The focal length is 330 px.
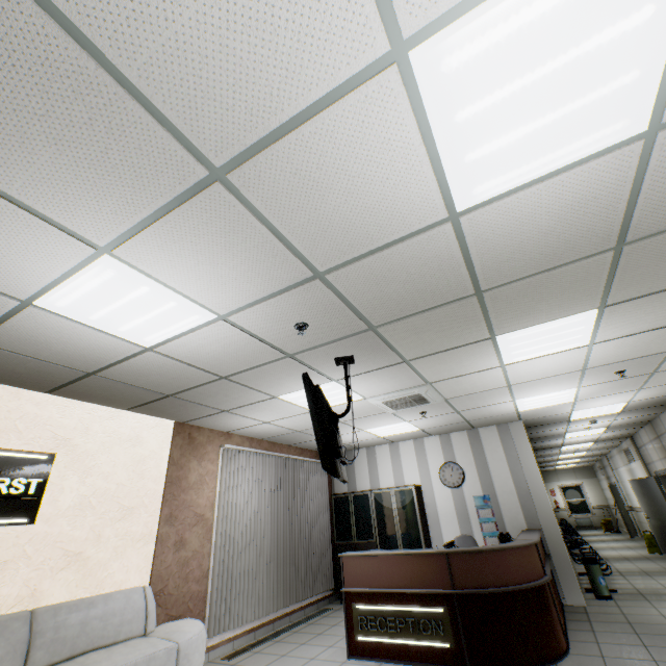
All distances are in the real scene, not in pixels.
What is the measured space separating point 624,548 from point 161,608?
14.8m

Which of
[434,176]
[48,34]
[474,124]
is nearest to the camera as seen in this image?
[48,34]

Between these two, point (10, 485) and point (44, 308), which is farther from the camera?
point (10, 485)

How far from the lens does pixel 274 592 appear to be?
617 cm

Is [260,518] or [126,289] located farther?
[260,518]

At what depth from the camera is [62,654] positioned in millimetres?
3355

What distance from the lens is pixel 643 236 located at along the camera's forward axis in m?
2.39

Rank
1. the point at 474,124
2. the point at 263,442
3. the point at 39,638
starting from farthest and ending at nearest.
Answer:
the point at 263,442 > the point at 39,638 > the point at 474,124

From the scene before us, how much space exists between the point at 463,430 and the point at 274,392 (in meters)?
5.36

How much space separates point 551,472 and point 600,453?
305 inches

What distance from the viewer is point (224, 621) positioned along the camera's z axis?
5188 mm

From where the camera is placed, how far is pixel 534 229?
2.25 m

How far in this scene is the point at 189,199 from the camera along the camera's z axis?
1.85 meters

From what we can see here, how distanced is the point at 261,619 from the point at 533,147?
756cm

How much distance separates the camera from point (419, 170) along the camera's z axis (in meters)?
1.79

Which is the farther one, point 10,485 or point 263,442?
point 263,442

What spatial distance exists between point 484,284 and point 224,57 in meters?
2.33

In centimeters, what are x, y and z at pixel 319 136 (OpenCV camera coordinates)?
(-6, -94, 160)

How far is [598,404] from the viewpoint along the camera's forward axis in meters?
6.71

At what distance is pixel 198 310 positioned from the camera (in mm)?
2791

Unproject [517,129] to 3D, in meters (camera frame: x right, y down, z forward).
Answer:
(0.91, -1.00, 1.64)

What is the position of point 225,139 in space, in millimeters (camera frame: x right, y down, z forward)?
(-510, -914, 1576)

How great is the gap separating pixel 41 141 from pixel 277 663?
625 cm
